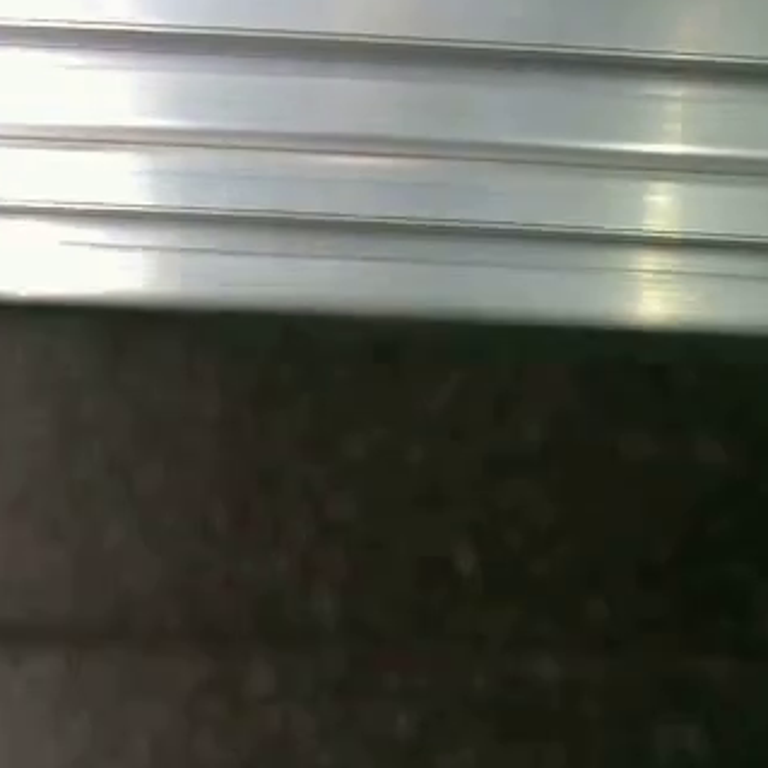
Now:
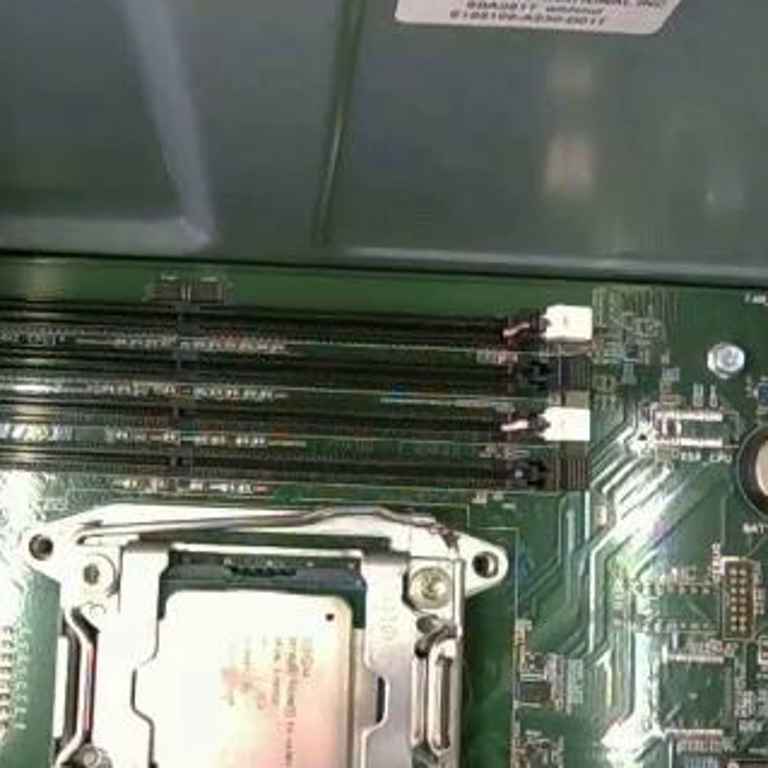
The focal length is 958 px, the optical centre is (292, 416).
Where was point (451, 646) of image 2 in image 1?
out of view
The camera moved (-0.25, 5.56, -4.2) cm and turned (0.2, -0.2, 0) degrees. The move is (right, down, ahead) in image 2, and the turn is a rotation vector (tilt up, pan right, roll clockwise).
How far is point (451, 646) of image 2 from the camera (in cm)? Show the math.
Match in image 1: out of view, so can't triangulate
Estimated depth ~ 19.5 cm
